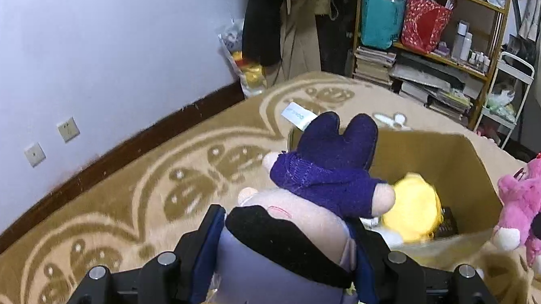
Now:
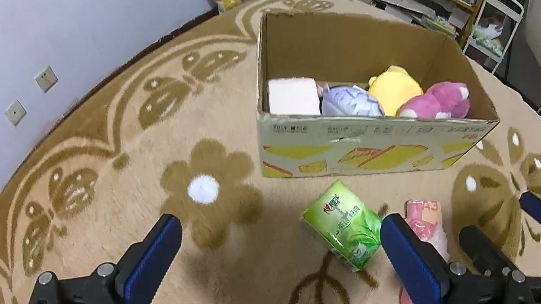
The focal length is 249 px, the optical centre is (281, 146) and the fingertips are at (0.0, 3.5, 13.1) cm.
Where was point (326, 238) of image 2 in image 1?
out of view
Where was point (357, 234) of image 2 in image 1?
out of view
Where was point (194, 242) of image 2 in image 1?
out of view
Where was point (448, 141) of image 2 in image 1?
[456, 248]
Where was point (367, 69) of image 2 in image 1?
[385, 175]
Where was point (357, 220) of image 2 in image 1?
out of view
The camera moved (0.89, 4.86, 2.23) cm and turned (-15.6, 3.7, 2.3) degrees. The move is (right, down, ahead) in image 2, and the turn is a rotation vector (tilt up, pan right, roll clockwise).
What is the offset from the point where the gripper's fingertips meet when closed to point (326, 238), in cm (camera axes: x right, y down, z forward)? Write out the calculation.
Match in image 1: out of view, so can't triangulate
Estimated depth: about 20.7 cm
Right of the camera: about 3.9 cm
Down from the camera: about 8.2 cm
From the fingertips = (right, down, depth) - fingertips = (3.9, 8.2, 20.7) - (0.0, 3.5, 13.1) = (3.9, 4.7, 7.6) cm
If I closed now, would that point be between the fingertips? no
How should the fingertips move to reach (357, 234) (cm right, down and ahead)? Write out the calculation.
Match in image 1: out of view, so can't triangulate
Estimated depth: about 20.6 cm
Right of the camera: about 6.8 cm
Down from the camera: about 7.9 cm
From the fingertips = (right, down, depth) - fingertips = (6.8, 7.9, 20.6) - (0.0, 3.5, 13.1) = (6.8, 4.4, 7.5) cm
If I closed now, would that point be between the fingertips? no
